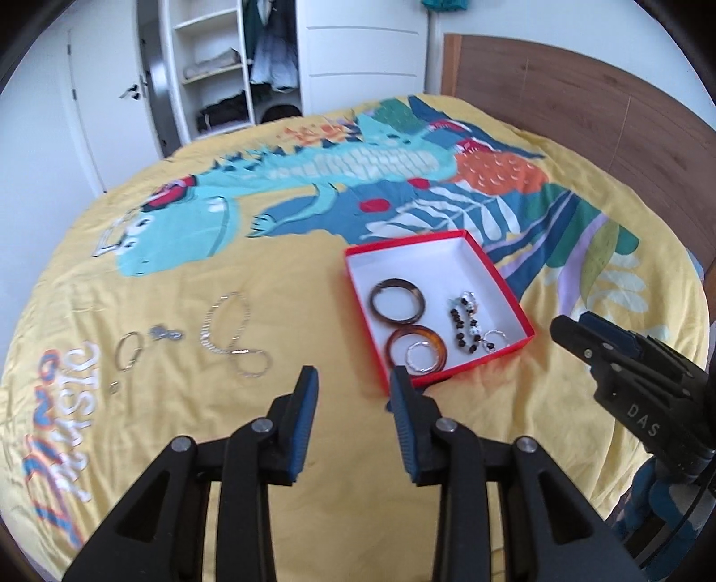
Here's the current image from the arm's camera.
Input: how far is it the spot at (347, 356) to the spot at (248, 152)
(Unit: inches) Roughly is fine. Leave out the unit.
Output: 30
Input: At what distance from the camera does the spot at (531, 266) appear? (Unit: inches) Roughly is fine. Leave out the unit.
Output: 15
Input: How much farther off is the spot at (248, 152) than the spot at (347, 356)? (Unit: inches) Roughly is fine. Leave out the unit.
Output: 16
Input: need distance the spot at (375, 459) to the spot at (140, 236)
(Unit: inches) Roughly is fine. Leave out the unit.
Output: 26
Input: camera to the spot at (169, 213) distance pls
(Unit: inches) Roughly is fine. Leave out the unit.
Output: 21
